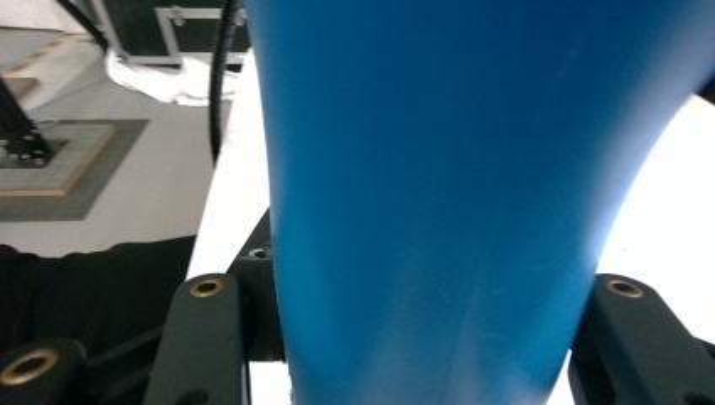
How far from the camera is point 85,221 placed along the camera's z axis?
49.97 inches

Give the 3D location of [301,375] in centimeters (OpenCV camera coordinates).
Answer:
(-1.1, 3.4, 7.2)

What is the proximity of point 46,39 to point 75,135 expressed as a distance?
1.566m

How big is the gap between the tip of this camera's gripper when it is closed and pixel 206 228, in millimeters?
187

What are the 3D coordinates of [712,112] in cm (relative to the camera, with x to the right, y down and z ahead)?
(39.7, -10.0, 40.8)

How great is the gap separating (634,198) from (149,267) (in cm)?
44.9

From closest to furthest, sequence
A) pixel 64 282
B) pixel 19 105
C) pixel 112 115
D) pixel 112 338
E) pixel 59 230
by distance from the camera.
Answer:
pixel 112 338
pixel 64 282
pixel 59 230
pixel 19 105
pixel 112 115

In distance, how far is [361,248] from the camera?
0.165 feet

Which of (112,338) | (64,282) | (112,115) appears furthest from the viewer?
(112,115)

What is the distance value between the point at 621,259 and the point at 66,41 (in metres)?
3.423

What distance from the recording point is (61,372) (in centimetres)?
5.5

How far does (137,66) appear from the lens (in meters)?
2.209

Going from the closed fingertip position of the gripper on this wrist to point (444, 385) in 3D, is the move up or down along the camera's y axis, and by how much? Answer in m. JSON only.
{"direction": "down", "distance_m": 0.024}

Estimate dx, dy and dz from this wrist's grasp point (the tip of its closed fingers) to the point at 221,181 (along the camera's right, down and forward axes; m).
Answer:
(-0.118, -0.023, 0.184)

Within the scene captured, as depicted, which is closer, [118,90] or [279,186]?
[279,186]

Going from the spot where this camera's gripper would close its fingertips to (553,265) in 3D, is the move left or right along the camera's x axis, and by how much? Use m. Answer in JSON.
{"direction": "right", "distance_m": 0.019}

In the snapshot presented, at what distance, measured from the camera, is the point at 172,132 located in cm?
171.6

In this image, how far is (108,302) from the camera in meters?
0.339

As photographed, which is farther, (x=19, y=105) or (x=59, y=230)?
(x=19, y=105)

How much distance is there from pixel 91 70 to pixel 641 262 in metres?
2.806

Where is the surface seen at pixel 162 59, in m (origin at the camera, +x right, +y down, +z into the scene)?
(-1.188, -0.869, 2.229)

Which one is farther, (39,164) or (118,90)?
(118,90)

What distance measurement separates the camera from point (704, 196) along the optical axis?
29.9cm

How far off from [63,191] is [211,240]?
1.514 meters

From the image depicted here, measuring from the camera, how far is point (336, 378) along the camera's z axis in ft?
0.214

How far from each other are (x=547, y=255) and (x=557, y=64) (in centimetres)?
2.6

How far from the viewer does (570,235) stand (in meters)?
0.049
